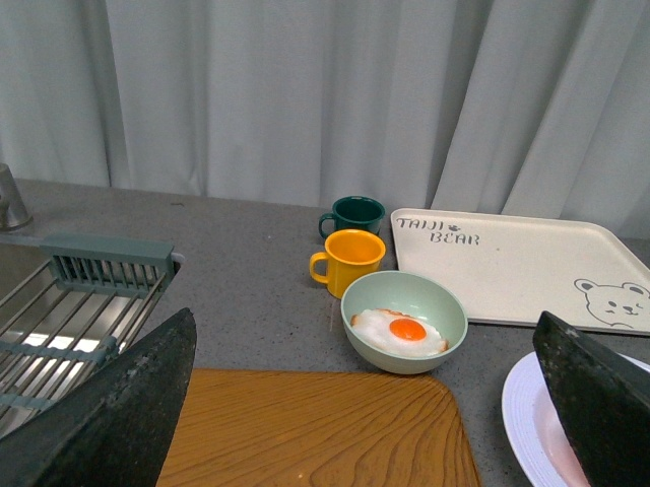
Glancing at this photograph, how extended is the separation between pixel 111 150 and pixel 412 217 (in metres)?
0.559

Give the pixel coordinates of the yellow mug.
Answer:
[350, 259]

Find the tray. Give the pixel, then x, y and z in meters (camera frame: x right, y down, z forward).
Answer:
(518, 264), at (0.294, 0.023, 0.611)

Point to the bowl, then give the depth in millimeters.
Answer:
(452, 336), 433 millimeters

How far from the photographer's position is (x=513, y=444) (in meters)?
0.331

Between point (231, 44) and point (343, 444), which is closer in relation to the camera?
point (343, 444)

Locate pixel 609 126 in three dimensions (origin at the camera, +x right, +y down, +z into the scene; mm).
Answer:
(435, -188, 612)

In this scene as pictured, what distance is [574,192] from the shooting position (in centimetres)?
67.8

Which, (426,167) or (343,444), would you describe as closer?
(343,444)

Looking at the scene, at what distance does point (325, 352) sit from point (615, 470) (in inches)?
15.00

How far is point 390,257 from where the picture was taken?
0.609m

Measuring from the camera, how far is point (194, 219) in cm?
67.9

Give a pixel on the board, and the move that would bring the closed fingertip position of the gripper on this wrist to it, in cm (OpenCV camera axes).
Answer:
[316, 427], offset (-1.7, 14.0, 25.6)

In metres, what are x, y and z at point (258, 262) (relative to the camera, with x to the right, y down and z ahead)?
(-0.094, 0.019, 0.583)

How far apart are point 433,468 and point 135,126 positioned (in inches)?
25.85

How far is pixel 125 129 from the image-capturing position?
675 mm

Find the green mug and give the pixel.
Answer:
(355,215)

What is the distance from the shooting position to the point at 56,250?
592mm

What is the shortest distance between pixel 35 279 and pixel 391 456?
0.573 metres

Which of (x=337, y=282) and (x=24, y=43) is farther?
(x=24, y=43)

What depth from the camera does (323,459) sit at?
0.333 meters

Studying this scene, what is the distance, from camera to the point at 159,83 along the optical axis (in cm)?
63.2
